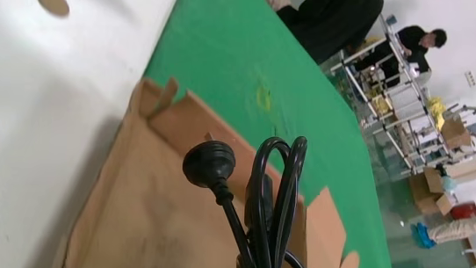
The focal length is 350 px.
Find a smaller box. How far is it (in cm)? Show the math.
Position in the image: (431, 199)
Opposite edges: (421, 173), (436, 212)
Apparent size = sqrt((436 - 421)^2 + (212 - 173)^2) = 42 px
Real size: about 59.8 cm
Distance from the camera = focal length * real size / apparent size = 350 * 59.8 / 42 = 498.3 cm
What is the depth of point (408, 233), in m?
4.035
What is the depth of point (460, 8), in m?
4.605
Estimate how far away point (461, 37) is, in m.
4.804
